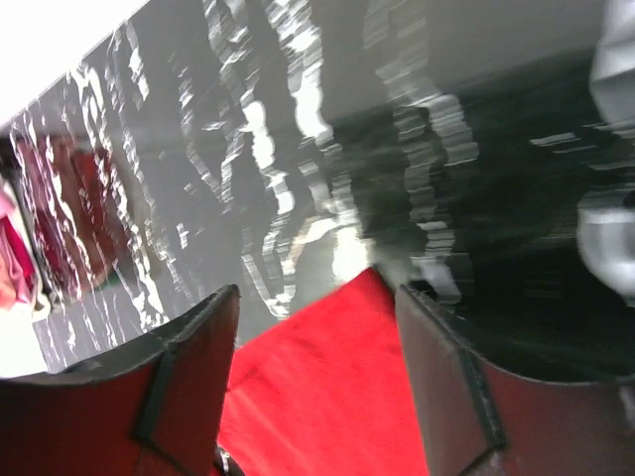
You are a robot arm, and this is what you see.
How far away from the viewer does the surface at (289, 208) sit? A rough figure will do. About 7 inches from the camera.
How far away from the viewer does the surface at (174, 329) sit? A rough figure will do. About 4 inches from the camera.
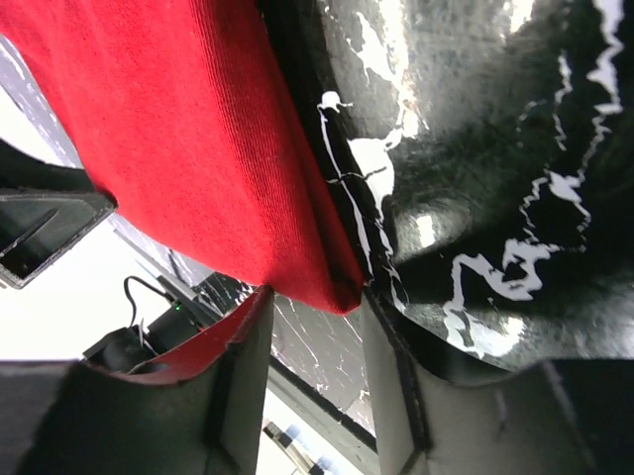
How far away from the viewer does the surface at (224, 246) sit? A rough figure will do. About 7 inches from the camera.
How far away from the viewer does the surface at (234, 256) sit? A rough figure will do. About 6 inches from the camera.
